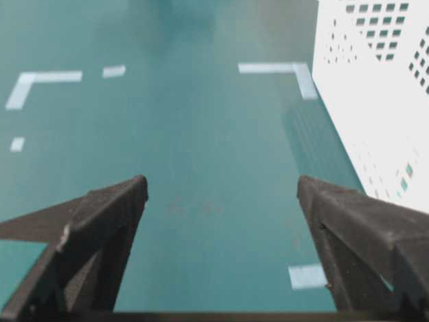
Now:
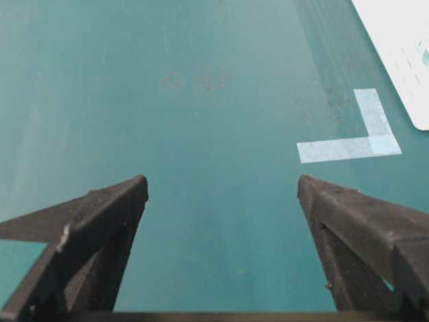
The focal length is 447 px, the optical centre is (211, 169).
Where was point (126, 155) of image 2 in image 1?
[135, 283]
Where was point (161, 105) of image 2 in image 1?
[167, 233]
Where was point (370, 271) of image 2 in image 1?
on the gripper
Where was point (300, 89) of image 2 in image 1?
[291, 217]
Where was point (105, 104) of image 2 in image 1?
hidden
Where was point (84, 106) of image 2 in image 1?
hidden
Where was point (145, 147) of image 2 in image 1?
[152, 275]
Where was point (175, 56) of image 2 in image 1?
[179, 184]
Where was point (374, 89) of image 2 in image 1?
hidden
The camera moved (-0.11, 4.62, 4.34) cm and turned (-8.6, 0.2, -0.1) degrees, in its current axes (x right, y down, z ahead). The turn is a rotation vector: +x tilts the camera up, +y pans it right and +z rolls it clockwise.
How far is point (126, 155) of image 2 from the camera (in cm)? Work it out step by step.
Same point in image 1: (135, 283)
Lens distortion: small
With the camera's turn undone = (135, 283) rotated by (8.6, -0.2, 0.1) degrees = (135, 214)
Parallax in y = 214 - 155 = 59 px
Pixels from centre = 214 - 169 = 45 px
Depth = (focal length * move down - pixels from centre * move ahead) / parallax = (447 * 4.62 - 45 * 4.34) / 59 = (2065.14 - 195.3) / 59 = 1869.84 / 59 = 31.7 cm
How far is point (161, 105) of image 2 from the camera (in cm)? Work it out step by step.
Same point in image 1: (167, 233)
Lens distortion: small
With the camera's turn undone = (167, 233) rotated by (8.6, -0.2, 0.1) degrees = (166, 165)
Parallax in y = 165 - 105 = 60 px
Pixels from centre = 165 - 169 = -4 px
Depth = (focal length * move down - pixels from centre * move ahead) / parallax = (447 * 4.62 - (-4) * 4.34) / 60 = (2065.14 - (-17.36)) / 60 = 2082.5 / 60 = 34.7 cm
